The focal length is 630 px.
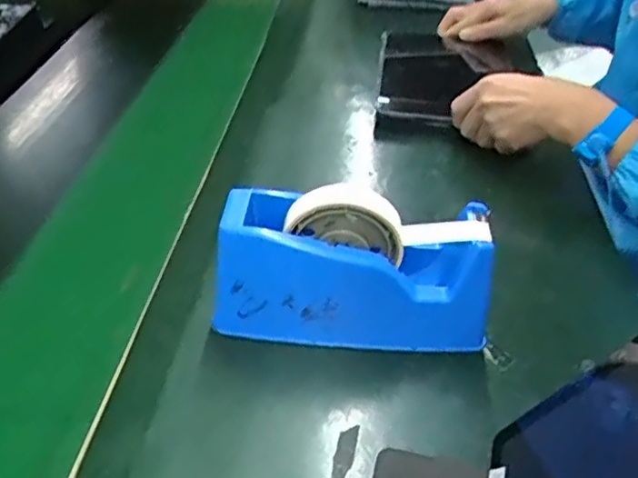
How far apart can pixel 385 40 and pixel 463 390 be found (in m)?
0.747

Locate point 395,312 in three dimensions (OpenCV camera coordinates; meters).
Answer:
(0.055, 0.052, 0.452)

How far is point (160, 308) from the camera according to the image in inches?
19.26

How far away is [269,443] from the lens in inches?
16.02

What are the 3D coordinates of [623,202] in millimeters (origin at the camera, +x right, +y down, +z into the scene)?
(295, -36, 615)

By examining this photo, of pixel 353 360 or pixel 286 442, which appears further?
pixel 353 360

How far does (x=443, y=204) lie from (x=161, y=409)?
43.0 cm

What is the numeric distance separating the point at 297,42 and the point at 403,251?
0.719 metres

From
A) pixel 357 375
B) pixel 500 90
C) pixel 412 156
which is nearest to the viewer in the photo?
pixel 357 375

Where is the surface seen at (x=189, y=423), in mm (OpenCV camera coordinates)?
(-84, 120, 412)

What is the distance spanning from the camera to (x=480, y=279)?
17.46 inches

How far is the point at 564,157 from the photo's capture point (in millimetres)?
616

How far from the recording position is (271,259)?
1.456 ft

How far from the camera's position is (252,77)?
91.4 centimetres

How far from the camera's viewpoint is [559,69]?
1.310m

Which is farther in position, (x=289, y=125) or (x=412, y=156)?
(x=289, y=125)

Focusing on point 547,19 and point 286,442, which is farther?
point 547,19

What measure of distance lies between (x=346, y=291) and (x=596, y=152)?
0.312 meters

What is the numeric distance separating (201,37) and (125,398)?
2.545 ft

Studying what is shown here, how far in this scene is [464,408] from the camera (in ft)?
1.454

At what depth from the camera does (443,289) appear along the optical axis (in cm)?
44.9

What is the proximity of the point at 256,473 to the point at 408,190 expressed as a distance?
422mm

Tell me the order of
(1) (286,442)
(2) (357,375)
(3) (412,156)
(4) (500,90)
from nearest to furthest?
(1) (286,442) → (2) (357,375) → (4) (500,90) → (3) (412,156)
